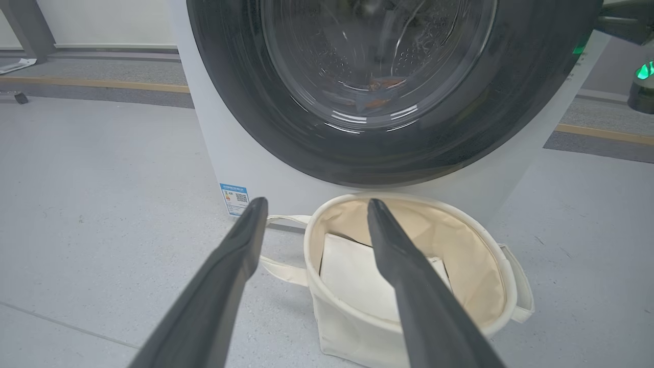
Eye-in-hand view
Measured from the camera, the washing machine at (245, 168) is 0.538 m away.
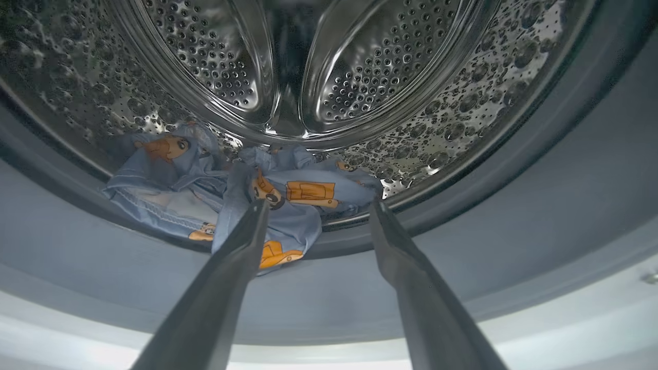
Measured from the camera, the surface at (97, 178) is 0.184 m away.
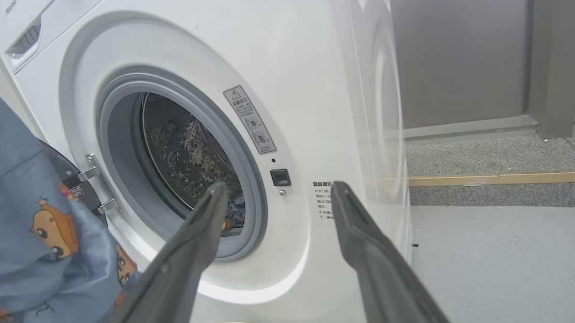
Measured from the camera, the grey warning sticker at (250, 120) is 0.295 m away.
